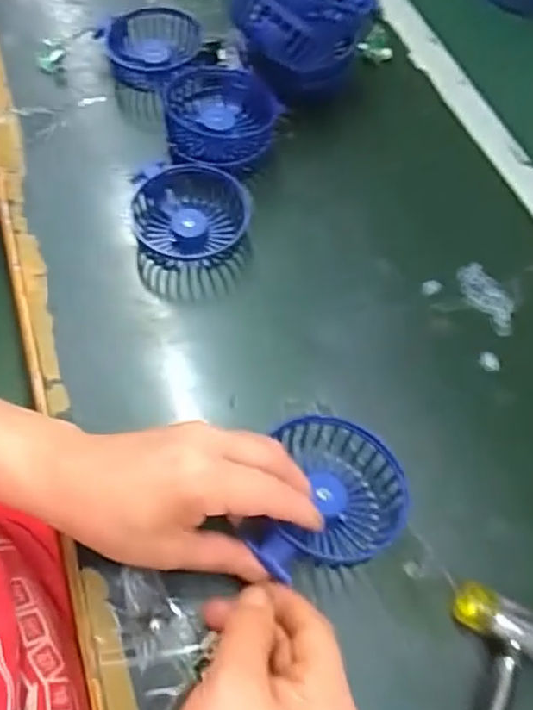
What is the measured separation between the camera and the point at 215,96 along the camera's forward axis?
1.668 feet

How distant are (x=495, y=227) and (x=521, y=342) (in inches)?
3.57

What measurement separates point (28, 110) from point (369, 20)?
300 millimetres

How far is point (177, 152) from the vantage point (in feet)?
1.570

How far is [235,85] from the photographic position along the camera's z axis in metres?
0.505

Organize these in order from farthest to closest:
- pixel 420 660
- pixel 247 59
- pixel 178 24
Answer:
pixel 178 24
pixel 247 59
pixel 420 660

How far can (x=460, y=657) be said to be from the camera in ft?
1.197

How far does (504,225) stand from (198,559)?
33.7cm

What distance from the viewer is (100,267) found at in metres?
0.456

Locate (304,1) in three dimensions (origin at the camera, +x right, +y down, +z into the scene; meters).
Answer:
(0.026, -0.274, 0.477)

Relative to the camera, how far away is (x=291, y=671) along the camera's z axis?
0.939ft

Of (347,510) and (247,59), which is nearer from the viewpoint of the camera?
(347,510)

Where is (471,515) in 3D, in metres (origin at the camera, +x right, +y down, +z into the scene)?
(0.123, 0.099, 0.411)

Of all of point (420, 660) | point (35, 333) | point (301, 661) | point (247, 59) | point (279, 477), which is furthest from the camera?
point (247, 59)

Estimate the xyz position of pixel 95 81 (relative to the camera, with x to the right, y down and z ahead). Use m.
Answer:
(-0.165, -0.260, 0.558)

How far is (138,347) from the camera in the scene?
436mm

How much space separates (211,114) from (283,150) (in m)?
0.068

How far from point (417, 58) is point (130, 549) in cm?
50.8

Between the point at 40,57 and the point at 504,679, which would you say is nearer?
the point at 504,679

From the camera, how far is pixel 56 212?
0.490 meters

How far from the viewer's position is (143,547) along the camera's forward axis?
1.013ft

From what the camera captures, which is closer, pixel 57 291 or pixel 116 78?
pixel 57 291
